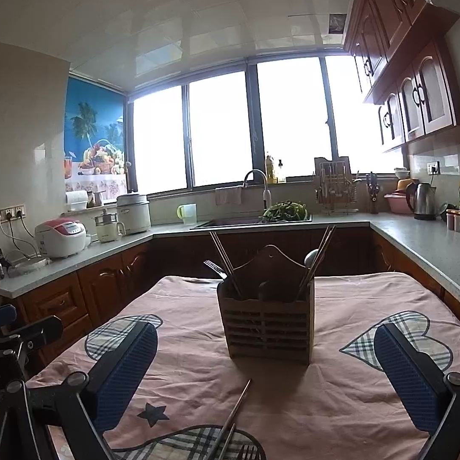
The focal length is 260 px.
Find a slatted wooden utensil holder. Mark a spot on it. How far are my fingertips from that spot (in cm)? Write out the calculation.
Where the fingertips would meet: at (266, 319), depth ≈ 12.9 cm
Slatted wooden utensil holder: at (271, 327), depth ≈ 40.0 cm
Ahead = object depth - fingertip depth = 40.0 - 12.9 = 27.1 cm
Right of the fingertips ≈ 1.0 cm
Down from the fingertips ≈ 8.9 cm
Distance = √(ahead² + right² + down²) = √(27.1² + 1.0² + 8.9²) = 28.5 cm
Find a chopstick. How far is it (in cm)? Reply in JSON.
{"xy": [212, 451], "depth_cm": 23.5}
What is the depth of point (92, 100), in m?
1.739
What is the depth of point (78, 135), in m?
1.643
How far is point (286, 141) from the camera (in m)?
2.171
